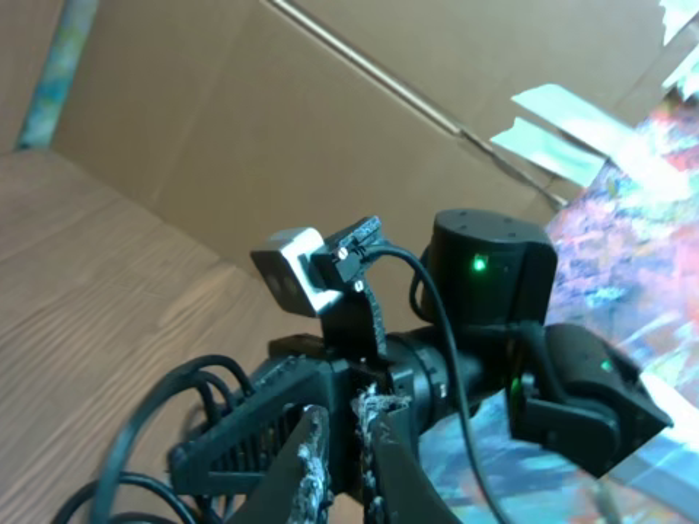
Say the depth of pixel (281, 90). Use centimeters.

It's 76.7 centimeters away.

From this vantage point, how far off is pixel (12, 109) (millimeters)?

Close to 735 millimeters.

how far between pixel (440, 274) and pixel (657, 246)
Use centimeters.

It's about 73.5 centimeters.

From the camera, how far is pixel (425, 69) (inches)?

28.8 inches.

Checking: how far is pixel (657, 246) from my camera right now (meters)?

Its depth is about 0.818 meters.

